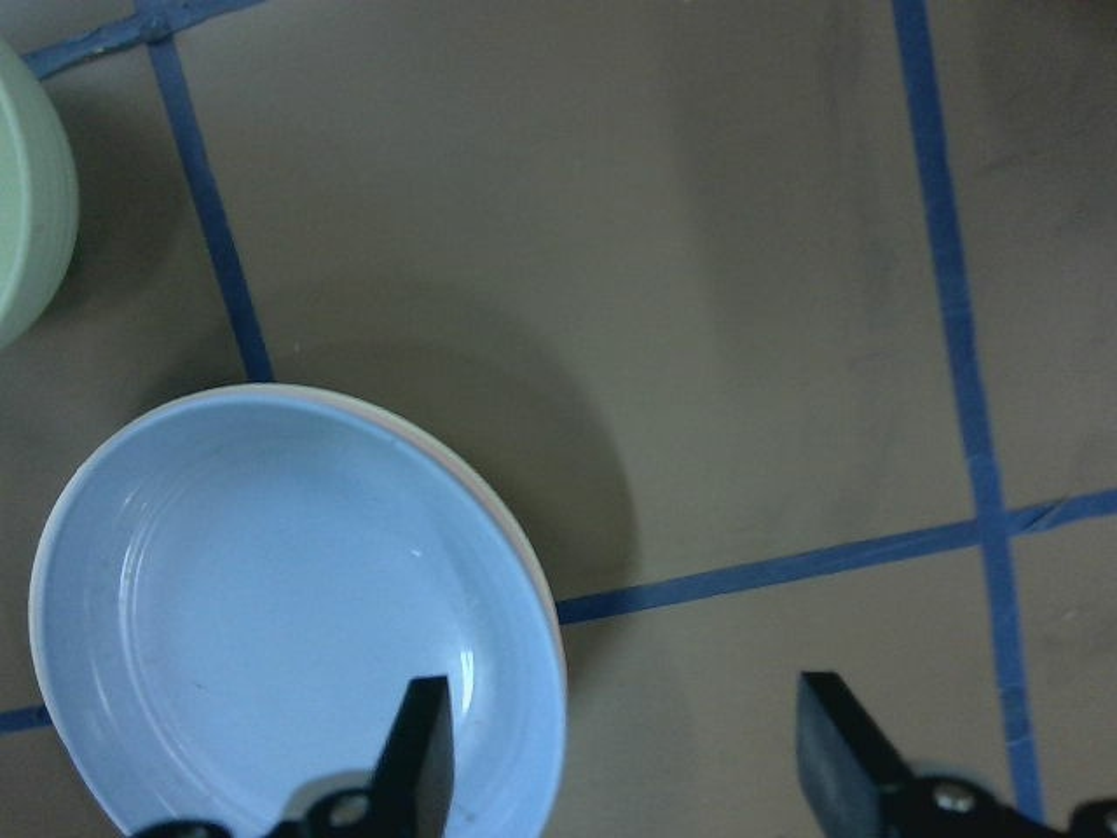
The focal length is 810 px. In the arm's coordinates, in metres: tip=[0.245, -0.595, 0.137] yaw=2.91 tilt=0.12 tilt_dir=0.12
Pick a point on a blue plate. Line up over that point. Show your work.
Blue plate: pixel (269, 554)
Going straight down, the gripper lands at: (638, 528)
Error right in the image ≈ -0.137 m
Error up in the image ≈ -0.010 m
Image right, in the arm's axes = (cos(yaw), sin(yaw)) = (cos(2.91), sin(2.91)) = (-0.973, 0.230)
Image up, in the arm's axes = (-sin(yaw), cos(yaw)) = (-0.230, -0.973)
Move = error right × image right + error up × image up = -0.137 × (-0.973, 0.230) + (-0.010) × (-0.230, -0.973) = (0.136, -0.022) m
Goal = tip + move = (0.245, -0.595) + (0.136, -0.022) = (0.381, -0.617) m
Distance to move = √(0.136² + (-0.022)²) = 0.138 m
Lined up already (within 0.02 m)? 0.138 ≥ 0.02, so no
